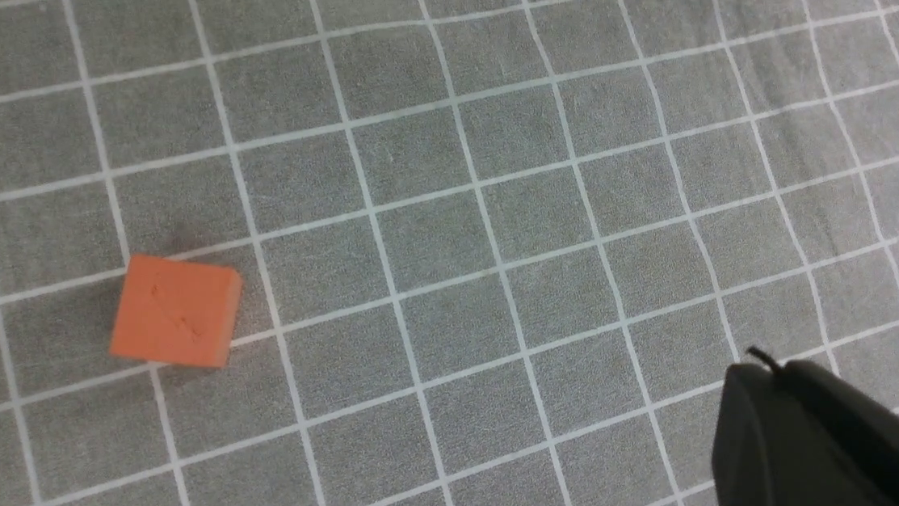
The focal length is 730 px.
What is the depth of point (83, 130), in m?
0.294
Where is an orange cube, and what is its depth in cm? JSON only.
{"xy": [176, 309], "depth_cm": 26.1}
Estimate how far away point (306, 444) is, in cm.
29.4
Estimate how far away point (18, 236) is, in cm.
28.3
